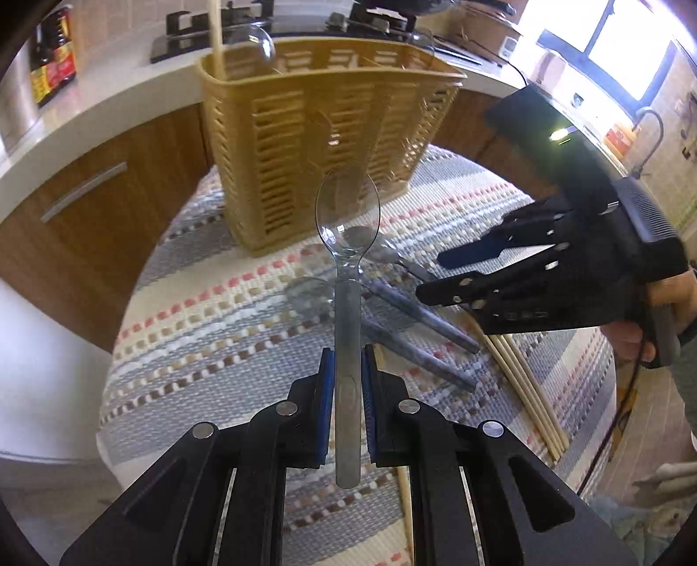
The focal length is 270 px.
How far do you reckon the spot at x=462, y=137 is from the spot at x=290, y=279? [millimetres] 661 millimetres
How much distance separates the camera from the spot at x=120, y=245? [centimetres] 29.6 centimetres
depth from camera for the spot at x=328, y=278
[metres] 0.213 metres
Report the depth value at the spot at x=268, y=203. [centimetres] 16.9 centimetres
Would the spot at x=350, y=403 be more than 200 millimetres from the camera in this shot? no
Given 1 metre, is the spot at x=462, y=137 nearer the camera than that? yes
